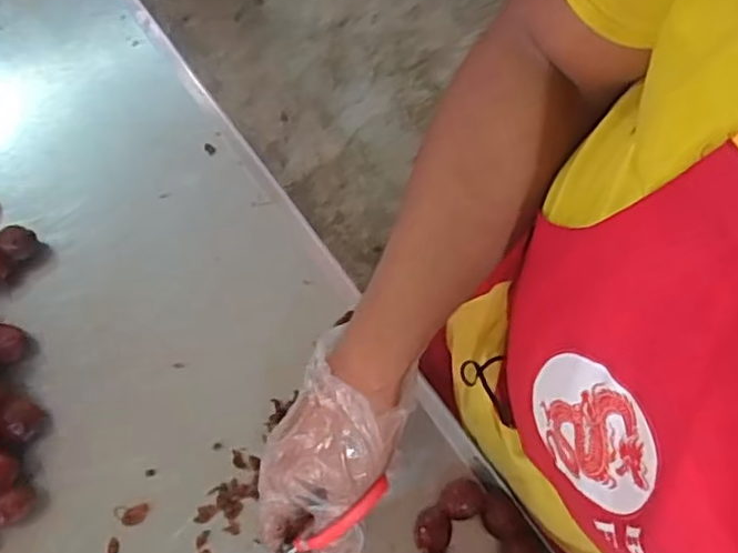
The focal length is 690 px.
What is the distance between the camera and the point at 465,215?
0.45m

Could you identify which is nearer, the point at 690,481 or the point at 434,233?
the point at 690,481

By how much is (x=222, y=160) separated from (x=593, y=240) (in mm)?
470

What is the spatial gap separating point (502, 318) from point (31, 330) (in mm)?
441

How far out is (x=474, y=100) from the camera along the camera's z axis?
435mm

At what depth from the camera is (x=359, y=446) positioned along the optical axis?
46.7cm

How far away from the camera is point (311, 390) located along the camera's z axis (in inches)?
19.27

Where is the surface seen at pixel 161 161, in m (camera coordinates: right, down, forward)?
(-0.216, -0.120, 0.728)

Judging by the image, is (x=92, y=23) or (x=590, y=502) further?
(x=92, y=23)

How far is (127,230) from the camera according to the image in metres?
0.70

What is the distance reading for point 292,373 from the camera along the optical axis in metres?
0.65

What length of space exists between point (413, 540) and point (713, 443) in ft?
1.30

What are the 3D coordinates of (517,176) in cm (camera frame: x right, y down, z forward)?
(9.8, -6.6, 44.7)

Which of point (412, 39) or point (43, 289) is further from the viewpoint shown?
point (412, 39)

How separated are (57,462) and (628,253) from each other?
0.55 m

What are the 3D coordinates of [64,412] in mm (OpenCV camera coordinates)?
(-279, 125, 651)

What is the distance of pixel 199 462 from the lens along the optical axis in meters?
0.63

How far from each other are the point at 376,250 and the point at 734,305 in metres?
1.31

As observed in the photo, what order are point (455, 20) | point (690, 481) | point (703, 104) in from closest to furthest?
point (703, 104) < point (690, 481) < point (455, 20)

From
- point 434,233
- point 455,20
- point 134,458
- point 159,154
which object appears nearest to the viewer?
point 434,233

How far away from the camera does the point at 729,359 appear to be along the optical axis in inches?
10.41

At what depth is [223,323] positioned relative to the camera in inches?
26.48

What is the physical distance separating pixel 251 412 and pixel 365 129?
1134 mm
